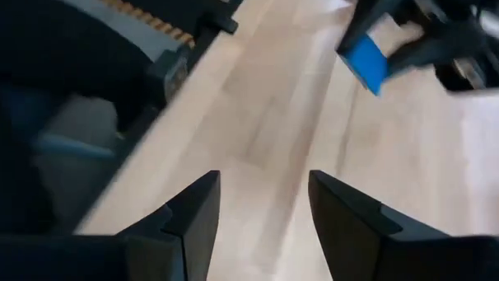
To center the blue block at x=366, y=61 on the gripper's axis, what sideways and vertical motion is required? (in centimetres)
right: 8.2, then up: 3.7
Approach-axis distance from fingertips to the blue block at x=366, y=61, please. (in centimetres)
10.3
